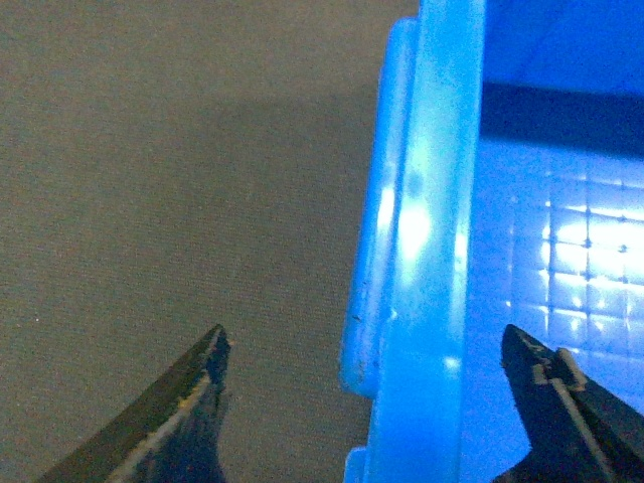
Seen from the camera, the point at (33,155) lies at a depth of 0.28 meters.
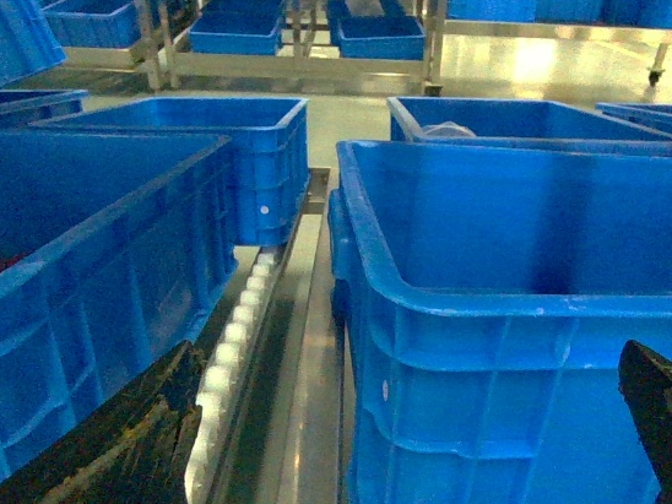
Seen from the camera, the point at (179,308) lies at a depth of 0.46 meters.
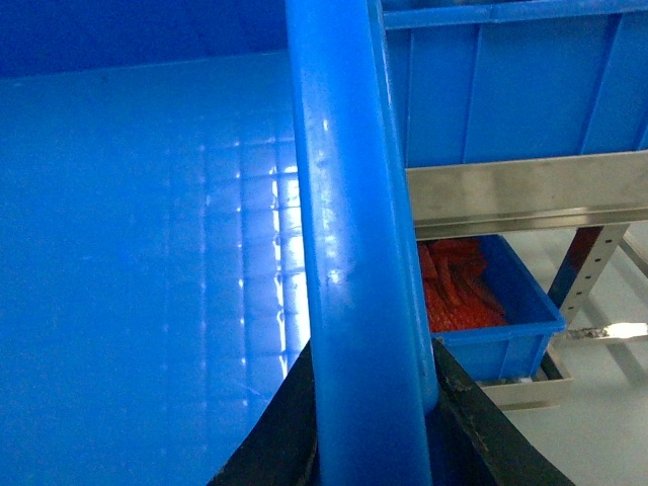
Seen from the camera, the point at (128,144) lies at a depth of 0.26 meters.
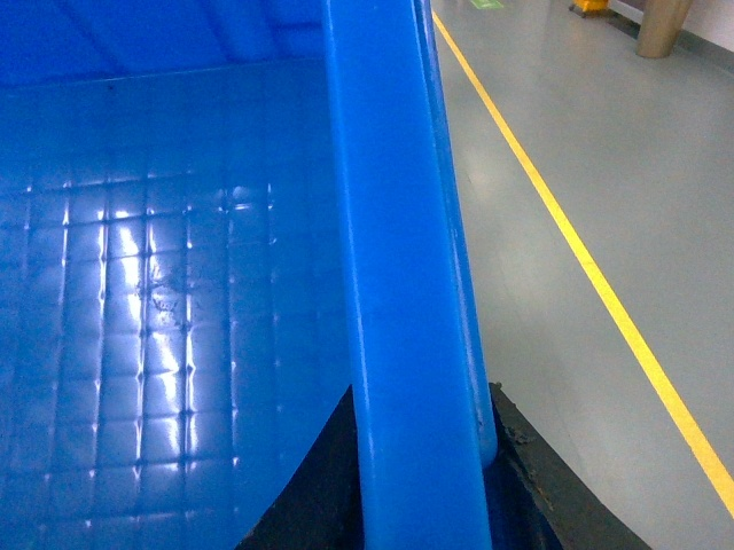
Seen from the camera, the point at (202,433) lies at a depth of 0.21 meters.
